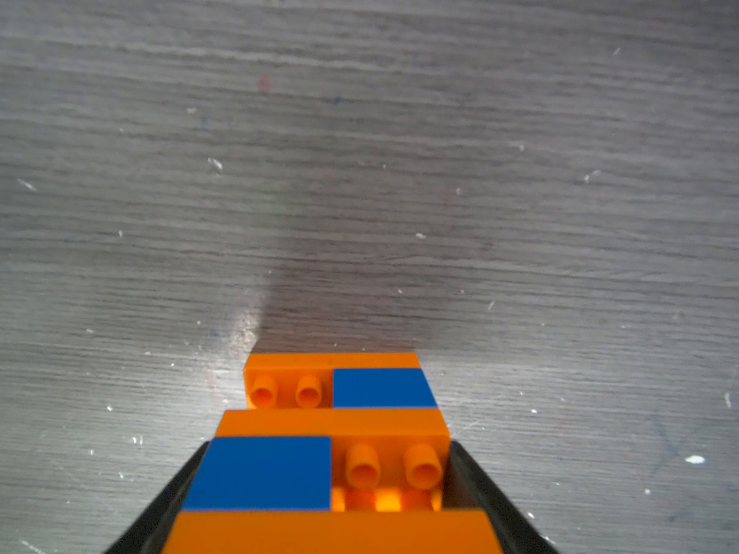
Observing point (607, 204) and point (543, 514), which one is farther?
point (543, 514)

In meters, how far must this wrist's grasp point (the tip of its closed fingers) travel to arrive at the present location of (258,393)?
0.034

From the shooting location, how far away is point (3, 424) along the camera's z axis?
11.7cm

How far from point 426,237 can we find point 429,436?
5.6 centimetres

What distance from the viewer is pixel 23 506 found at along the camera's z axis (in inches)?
5.20

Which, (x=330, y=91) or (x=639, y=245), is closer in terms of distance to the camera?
(x=330, y=91)

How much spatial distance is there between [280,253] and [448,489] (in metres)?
0.078

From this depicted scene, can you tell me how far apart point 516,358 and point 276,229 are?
98 mm

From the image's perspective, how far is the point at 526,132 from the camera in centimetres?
9.7

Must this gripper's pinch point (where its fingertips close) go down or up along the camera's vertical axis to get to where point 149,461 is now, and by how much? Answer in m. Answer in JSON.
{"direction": "down", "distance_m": 0.025}

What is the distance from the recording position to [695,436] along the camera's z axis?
14.1 cm

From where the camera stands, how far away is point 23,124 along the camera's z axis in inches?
3.31

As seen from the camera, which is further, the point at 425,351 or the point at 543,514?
the point at 543,514

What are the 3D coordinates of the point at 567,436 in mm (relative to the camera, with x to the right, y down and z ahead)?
(81, 62, 137)

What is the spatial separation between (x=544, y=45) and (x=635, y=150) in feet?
0.136

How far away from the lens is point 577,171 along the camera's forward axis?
10.2 cm

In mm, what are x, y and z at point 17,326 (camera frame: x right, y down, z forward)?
(-132, 17, 104)

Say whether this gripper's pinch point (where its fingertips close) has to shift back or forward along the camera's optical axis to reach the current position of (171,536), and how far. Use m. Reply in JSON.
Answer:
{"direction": "back", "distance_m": 0.040}

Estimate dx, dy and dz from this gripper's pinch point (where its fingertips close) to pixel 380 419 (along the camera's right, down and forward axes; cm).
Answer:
(1.1, -1.5, -1.1)

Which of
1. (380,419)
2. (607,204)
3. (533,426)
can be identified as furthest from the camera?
(533,426)

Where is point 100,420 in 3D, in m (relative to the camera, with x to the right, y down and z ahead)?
(-0.113, 0.056, 0.120)

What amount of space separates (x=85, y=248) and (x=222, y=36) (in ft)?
0.257

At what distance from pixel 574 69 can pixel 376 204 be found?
0.064 m

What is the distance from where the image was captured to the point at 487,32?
88mm

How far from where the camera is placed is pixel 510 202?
4.07 inches

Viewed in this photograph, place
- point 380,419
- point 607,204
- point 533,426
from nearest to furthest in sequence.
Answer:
point 380,419 < point 607,204 < point 533,426

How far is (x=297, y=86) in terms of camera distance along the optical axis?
88mm
